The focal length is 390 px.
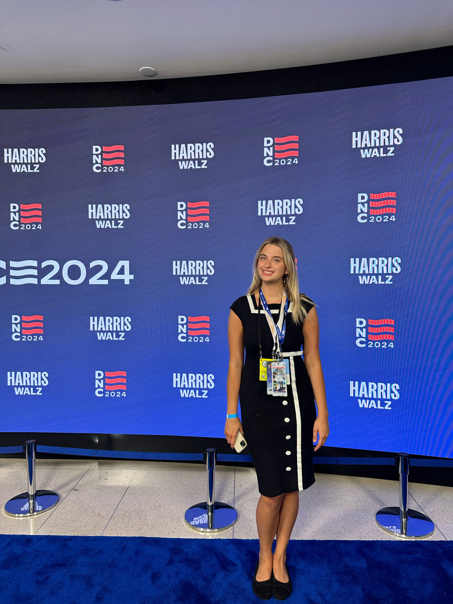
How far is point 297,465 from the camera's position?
1749 mm

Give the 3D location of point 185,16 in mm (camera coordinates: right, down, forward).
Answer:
(-244, -1719, 2369)

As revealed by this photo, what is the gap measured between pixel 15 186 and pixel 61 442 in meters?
2.08

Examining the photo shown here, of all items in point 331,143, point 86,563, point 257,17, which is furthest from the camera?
point 331,143

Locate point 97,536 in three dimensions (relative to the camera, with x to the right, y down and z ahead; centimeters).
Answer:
(-74, 134, 226)

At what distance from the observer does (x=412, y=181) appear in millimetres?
2715

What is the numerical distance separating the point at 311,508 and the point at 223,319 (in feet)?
4.60

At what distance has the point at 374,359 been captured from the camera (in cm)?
281

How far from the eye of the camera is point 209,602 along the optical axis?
1.76 m

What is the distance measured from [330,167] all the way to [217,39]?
113cm

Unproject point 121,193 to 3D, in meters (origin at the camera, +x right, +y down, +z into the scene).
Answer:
(-0.80, -0.82, 3.00)

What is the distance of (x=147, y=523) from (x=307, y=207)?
234 centimetres

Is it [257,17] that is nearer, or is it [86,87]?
[257,17]

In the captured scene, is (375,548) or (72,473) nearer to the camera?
(375,548)

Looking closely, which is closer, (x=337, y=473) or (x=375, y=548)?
(x=375, y=548)

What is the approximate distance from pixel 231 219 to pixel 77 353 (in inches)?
62.1

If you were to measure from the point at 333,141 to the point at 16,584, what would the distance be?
3.19 m

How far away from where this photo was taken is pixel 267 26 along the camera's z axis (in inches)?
96.4

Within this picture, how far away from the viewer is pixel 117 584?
1.88 m

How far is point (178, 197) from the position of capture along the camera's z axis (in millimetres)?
2973

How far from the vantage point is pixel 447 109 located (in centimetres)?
263

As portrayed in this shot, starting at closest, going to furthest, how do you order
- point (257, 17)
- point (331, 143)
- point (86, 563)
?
point (86, 563) < point (257, 17) < point (331, 143)

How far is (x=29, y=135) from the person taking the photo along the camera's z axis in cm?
303
